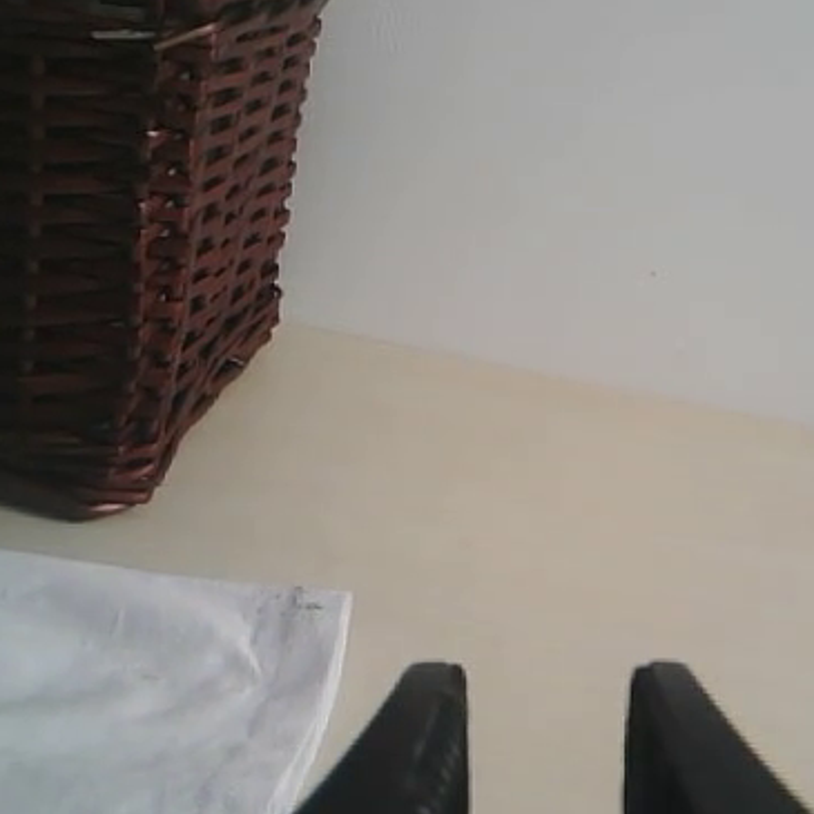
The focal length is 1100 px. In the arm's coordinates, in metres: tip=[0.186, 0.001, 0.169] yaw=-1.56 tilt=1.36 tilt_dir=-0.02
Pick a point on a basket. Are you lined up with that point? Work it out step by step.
Basket: pixel (68, 117)
Going straight down, the gripper lands: below the picture
Offset right in the picture ~ -0.156 m
Offset up in the picture ~ 0.297 m
Picture right, in the arm's axes = (cos(yaw), sin(yaw)) = (cos(-1.56), sin(-1.56)) = (0.011, -1.000)
Picture up, in the arm's axes = (-sin(yaw), cos(yaw)) = (1.000, 0.011)
Move = offset right * picture right + offset up * picture up = -0.156 * (0.011, -1.000) + 0.297 * (1.000, 0.011) = (0.295, 0.159) m
Target = tip + move = (0.186, 0.001) + (0.295, 0.159) = (0.481, 0.160) m
Length of the move = sqrt(0.295**2 + 0.159**2) = 0.335 m
Lined up (within 0.02 m)? 0.335 >= 0.02, so no
